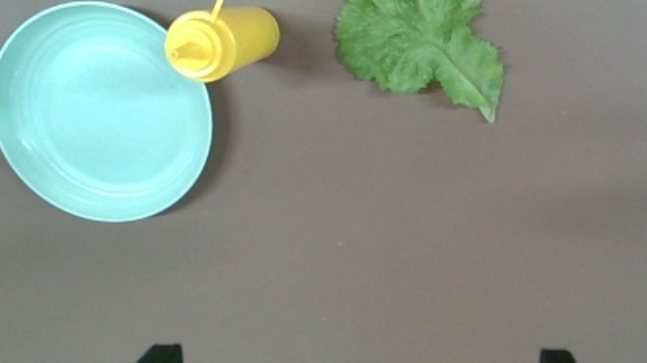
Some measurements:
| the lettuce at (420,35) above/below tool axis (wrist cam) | 11 centimetres up |
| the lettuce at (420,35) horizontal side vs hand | right |
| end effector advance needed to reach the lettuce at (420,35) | 38 centimetres |
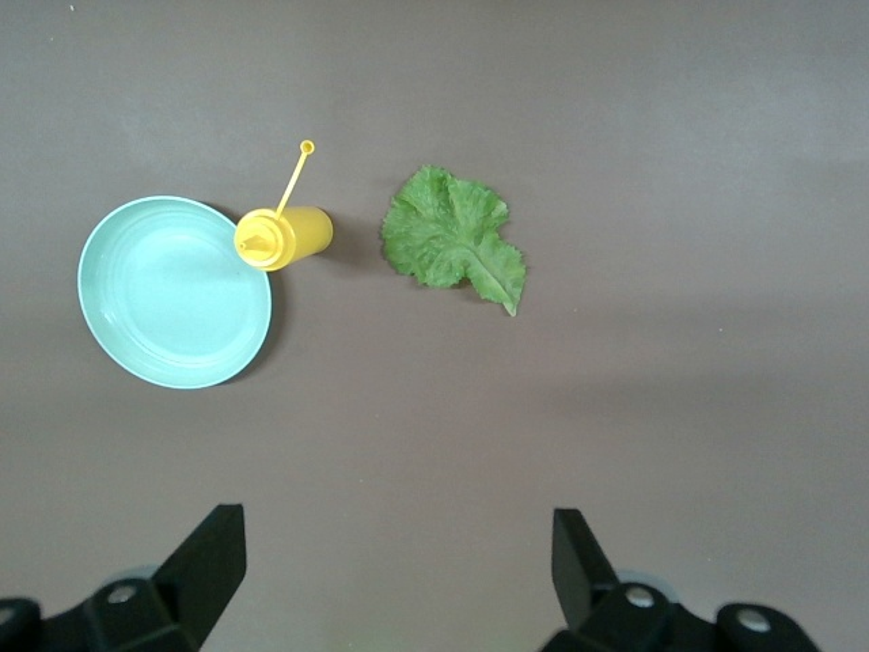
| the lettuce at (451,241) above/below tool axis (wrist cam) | 10 centimetres up |
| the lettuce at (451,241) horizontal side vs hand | right |
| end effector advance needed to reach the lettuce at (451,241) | 38 centimetres |
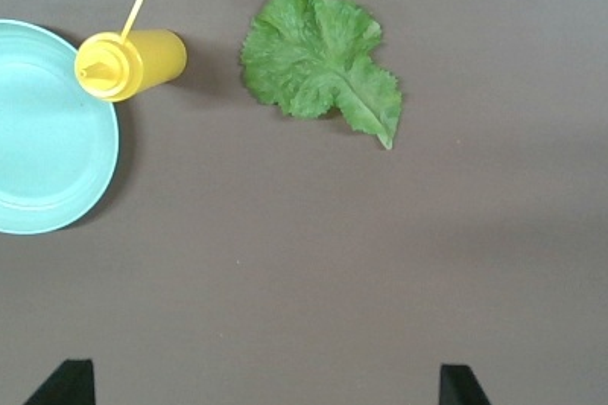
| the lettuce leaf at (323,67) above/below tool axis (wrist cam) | 10 centimetres up |
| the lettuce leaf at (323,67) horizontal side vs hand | right |
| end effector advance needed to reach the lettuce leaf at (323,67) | 38 centimetres |
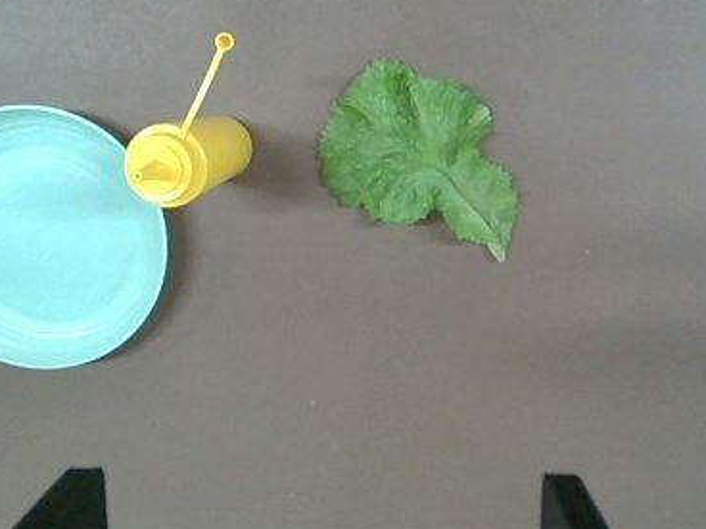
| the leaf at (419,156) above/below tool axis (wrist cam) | 6 centimetres up |
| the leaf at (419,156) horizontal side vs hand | right |
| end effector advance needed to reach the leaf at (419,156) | 39 centimetres |
